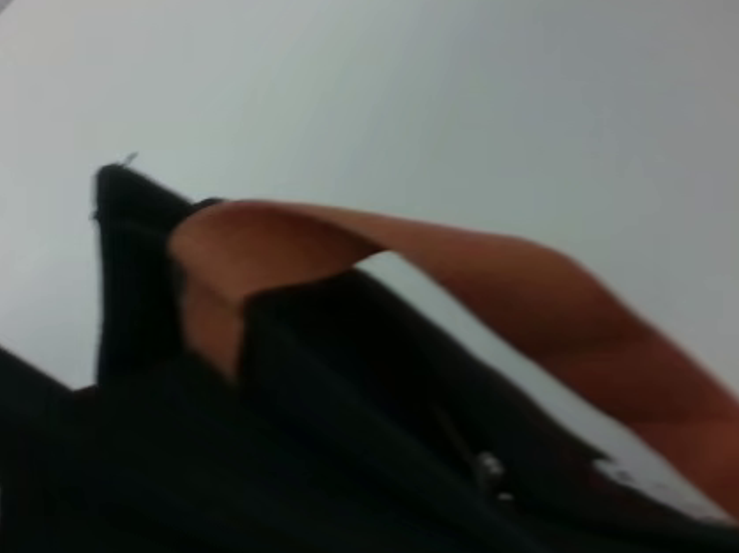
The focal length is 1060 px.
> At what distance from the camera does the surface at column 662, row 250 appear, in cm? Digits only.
41.1
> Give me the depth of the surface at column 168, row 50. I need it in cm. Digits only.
63.6
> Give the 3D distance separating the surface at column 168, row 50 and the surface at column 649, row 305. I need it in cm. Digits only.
35.6
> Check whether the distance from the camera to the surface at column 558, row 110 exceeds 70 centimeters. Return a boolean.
False
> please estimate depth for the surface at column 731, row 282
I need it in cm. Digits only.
39.1
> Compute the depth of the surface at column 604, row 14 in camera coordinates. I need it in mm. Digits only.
493
